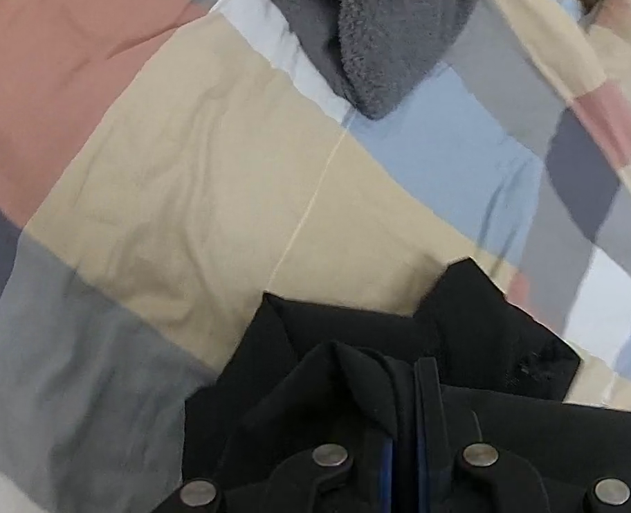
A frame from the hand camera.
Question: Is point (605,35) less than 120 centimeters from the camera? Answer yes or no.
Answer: Yes.

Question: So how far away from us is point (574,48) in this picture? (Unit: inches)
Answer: 19.9

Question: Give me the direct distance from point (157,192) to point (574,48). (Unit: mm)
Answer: 609

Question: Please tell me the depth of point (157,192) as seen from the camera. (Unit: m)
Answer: 0.292

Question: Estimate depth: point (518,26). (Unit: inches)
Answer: 19.3

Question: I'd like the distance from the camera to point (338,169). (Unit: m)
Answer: 0.371

